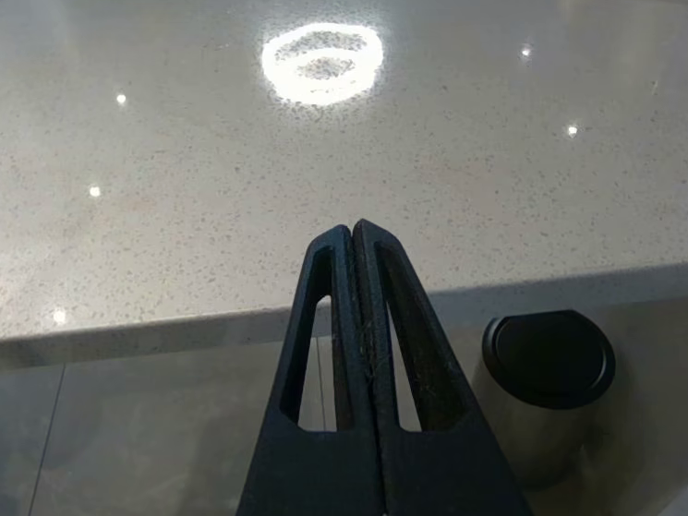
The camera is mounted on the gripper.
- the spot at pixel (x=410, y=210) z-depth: 43.8 centimetres
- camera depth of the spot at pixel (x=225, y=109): 53.6 centimetres
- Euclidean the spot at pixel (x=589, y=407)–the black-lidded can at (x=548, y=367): 8.4 centimetres
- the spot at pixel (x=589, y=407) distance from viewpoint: 92.5 centimetres
